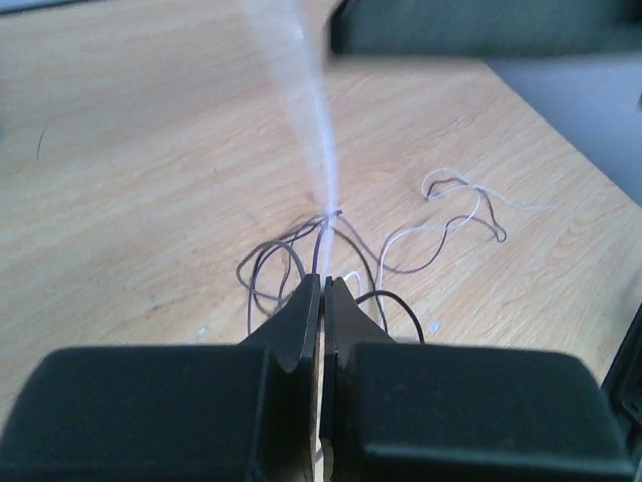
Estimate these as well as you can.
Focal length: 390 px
<question>For this photo, is the surface at x=38, y=179 or the surface at x=100, y=90 closer to the camera?</question>
<answer>the surface at x=38, y=179</answer>
<question>Measure the surface at x=299, y=28 to the surface at x=590, y=148, straight line. No need to be exact. Write numbers in words.</question>
<answer>five hundred twenty-nine millimetres</answer>
<question>I want to know how far the surface at x=381, y=39 is from the camera. No need to be exact. Write numbers in words.</question>
<answer>eighty-nine millimetres</answer>
<question>Figure out whether the surface at x=22, y=39 or the surface at x=259, y=26 is nearer the camera.</question>
<answer>the surface at x=22, y=39</answer>
